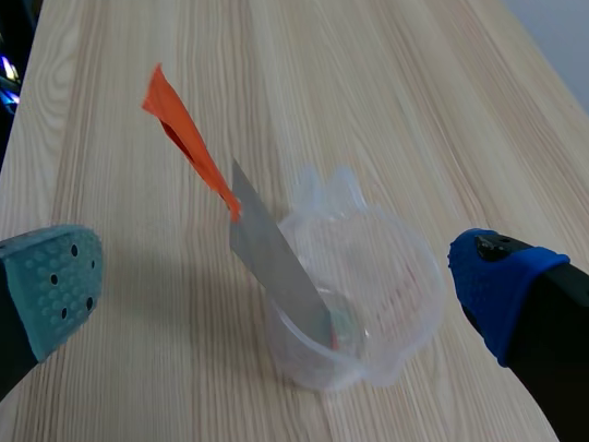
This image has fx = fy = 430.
1. Tell me the distance from the viewpoint to pixel [133, 439]. Answer in cm. A rough figure will do.
23 cm.
2. Tell me the distance from the viewpoint to pixel [140, 16]. Answer in cm. A rough figure will do.
45 cm.
3. Tell me the distance from the viewpoint to pixel [226, 119]. Answer in cm. A rough figure will do.
39 cm.
4. Tell me the distance from the viewpoint to pixel [328, 96]. Answer in cm. A rough figure will do.
43 cm.
5. Tell me the distance from the viewpoint to pixel [418, 117]. Answer in cm. A rough figure will do.
44 cm.
